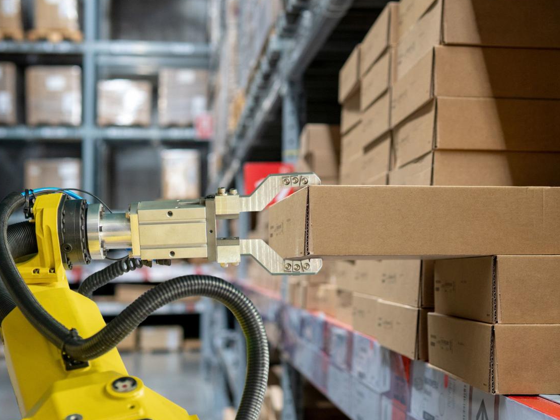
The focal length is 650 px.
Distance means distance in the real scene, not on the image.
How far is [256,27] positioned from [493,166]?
7.65 ft

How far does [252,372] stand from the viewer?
0.86 metres

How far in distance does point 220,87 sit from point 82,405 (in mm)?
5121

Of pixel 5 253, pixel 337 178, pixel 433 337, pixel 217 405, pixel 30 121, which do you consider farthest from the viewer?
pixel 30 121

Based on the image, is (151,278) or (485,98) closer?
(485,98)

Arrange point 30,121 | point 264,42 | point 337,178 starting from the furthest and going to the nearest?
point 30,121, point 264,42, point 337,178

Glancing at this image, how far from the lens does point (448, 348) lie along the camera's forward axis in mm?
1033

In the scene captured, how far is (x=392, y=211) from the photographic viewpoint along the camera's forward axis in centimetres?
87

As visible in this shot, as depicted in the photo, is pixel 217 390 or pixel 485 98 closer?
pixel 485 98

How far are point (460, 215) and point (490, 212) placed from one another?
4 centimetres

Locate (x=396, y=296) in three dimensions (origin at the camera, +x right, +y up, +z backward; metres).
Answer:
(0.23, -0.17, -1.31)

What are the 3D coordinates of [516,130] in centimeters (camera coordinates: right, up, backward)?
(40, 14, -111)

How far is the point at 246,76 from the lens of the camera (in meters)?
3.78

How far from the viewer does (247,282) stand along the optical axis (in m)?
4.46

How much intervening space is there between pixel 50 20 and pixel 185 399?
14.6ft

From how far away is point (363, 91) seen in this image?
5.46 ft

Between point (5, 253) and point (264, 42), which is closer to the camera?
point (5, 253)

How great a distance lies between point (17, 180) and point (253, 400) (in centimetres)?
783

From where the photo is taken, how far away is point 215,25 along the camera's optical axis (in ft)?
22.1

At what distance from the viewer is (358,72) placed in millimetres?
1753

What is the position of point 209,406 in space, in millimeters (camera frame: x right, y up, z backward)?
(-584, -1618, -5376)

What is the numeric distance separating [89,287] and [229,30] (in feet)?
12.8

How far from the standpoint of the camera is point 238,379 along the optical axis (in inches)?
152
